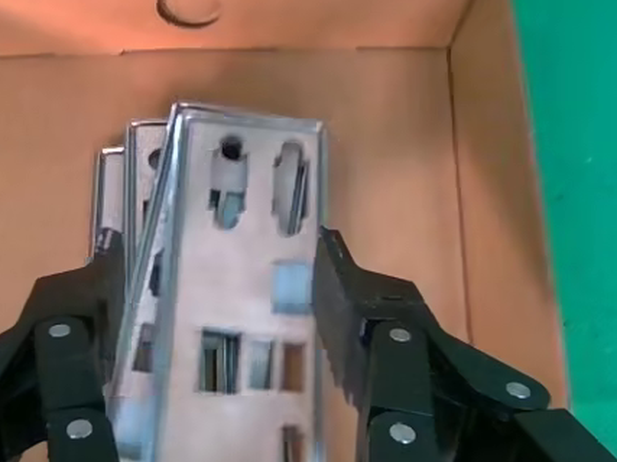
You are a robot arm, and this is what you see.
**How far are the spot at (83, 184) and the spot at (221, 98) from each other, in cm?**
I get 6.1cm.

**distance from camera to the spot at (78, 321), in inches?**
The depth is 4.6in.

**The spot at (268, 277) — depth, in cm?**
I'd say 19.1cm.

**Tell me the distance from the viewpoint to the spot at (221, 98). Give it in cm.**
The depth is 23.7cm.

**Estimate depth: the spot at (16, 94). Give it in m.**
Estimated at 0.234m.

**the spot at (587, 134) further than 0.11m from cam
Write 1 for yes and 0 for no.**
1

